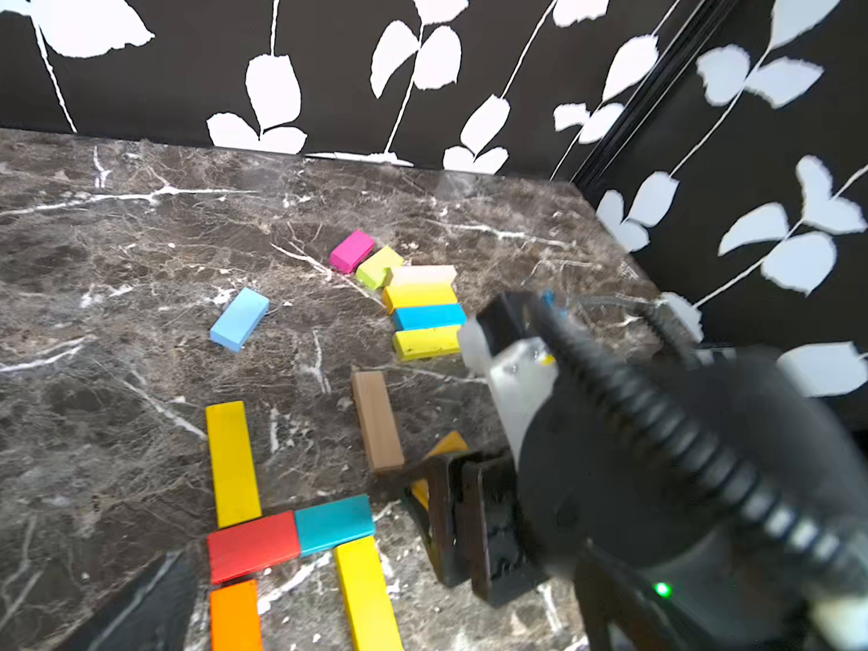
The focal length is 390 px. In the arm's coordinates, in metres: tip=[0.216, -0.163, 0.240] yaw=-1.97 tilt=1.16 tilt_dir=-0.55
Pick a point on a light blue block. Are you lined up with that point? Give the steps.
Light blue block: pixel (235, 326)
Where the gripper would land, going straight down: (274, 633)
Error right in the picture ~ -0.073 m
Error up in the picture ~ 0.222 m
Picture right, in the arm's axes = (cos(yaw), sin(yaw)) = (cos(-1.97), sin(-1.97)) = (-0.389, -0.921)
Picture up, in the arm's axes = (-sin(yaw), cos(yaw)) = (0.921, -0.389)
Move = error right * picture right + error up * picture up = -0.073 * (-0.389, -0.921) + 0.222 * (0.921, -0.389) = (0.233, -0.019) m
New position = tip + move = (0.216, -0.163) + (0.233, -0.019) = (0.449, -0.182) m
Length of the move = sqrt(0.233**2 + (-0.019)**2) = 0.234 m
Lined up (within 0.02 m)? 0.234 >= 0.02, so no
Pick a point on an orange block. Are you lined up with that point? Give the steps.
Orange block: pixel (235, 621)
Where the gripper would land, going straight down: (274, 633)
Error right in the picture ~ -0.027 m
Error up in the picture ~ 0.005 m
Picture right, in the arm's axes = (cos(yaw), sin(yaw)) = (cos(-1.97), sin(-1.97)) = (-0.389, -0.921)
Picture up, in the arm's axes = (-sin(yaw), cos(yaw)) = (0.921, -0.389)
Move = error right * picture right + error up * picture up = -0.027 * (-0.389, -0.921) + 0.005 * (0.921, -0.389) = (0.015, 0.023) m
New position = tip + move = (0.216, -0.163) + (0.015, 0.023) = (0.231, -0.140) m
Length of the move = sqrt(0.015**2 + 0.023**2) = 0.027 m
Lined up (within 0.02 m)? 0.027 >= 0.02, so no
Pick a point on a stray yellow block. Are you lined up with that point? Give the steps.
Stray yellow block: pixel (379, 650)
Where the gripper would land, going straight down: (274, 633)
Error right in the picture ~ 0.071 m
Error up in the picture ~ -0.008 m
Picture right, in the arm's axes = (cos(yaw), sin(yaw)) = (cos(-1.97), sin(-1.97)) = (-0.389, -0.921)
Picture up, in the arm's axes = (-sin(yaw), cos(yaw)) = (0.921, -0.389)
Move = error right * picture right + error up * picture up = 0.071 * (-0.389, -0.921) + (-0.008) * (0.921, -0.389) = (-0.035, -0.062) m
New position = tip + move = (0.216, -0.163) + (-0.035, -0.062) = (0.181, -0.225) m
Length of the move = sqrt((-0.035)**2 + (-0.062)**2) = 0.071 m
Lined up (within 0.02 m)? 0.071 >= 0.02, so no
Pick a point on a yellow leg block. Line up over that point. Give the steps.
Yellow leg block: pixel (418, 343)
Where the gripper would land, going straight down: (274, 633)
Error right in the picture ~ 0.115 m
Error up in the picture ~ 0.247 m
Picture right, in the arm's axes = (cos(yaw), sin(yaw)) = (cos(-1.97), sin(-1.97)) = (-0.389, -0.921)
Picture up, in the arm's axes = (-sin(yaw), cos(yaw)) = (0.921, -0.389)
Move = error right * picture right + error up * picture up = 0.115 * (-0.389, -0.921) + 0.247 * (0.921, -0.389) = (0.183, -0.202) m
New position = tip + move = (0.216, -0.163) + (0.183, -0.202) = (0.399, -0.365) m
Length of the move = sqrt(0.183**2 + (-0.202)**2) = 0.273 m
Lined up before the move (within 0.02 m)? 0.273 >= 0.02, so no
